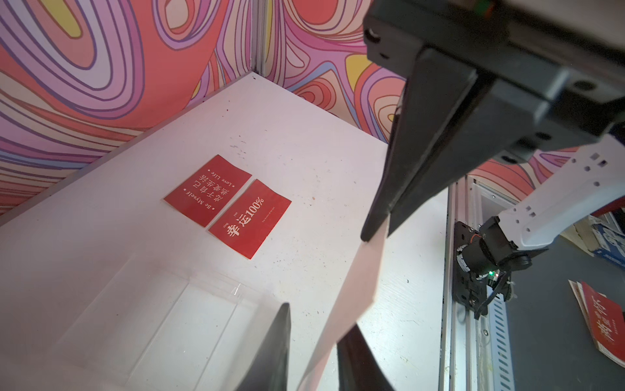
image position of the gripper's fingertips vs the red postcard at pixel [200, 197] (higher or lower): lower
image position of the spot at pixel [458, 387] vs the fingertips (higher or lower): lower
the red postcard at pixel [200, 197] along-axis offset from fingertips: 32.0 cm
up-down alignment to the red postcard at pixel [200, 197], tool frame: 11.7 cm down
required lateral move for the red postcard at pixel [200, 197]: left
